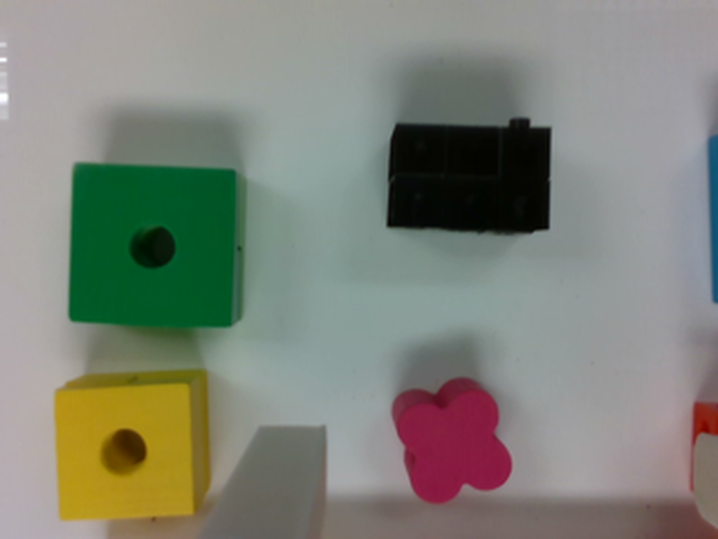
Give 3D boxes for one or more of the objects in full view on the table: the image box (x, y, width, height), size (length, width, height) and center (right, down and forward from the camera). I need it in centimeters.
- pink flower-shaped block: [393, 377, 119, 126]; [4.0, 3.9, 2.6]; [3.6, 6.7, 27.9] cm
- yellow wooden cube: [56, 371, 153, 148]; [5.2, 5.1, 3.0]; [-8.7, 6.7, 27.4] cm
- green wooden cube: [70, 164, 175, 164]; [6.1, 5.9, 2.9]; [-7.6, -0.9, 27.2] cm

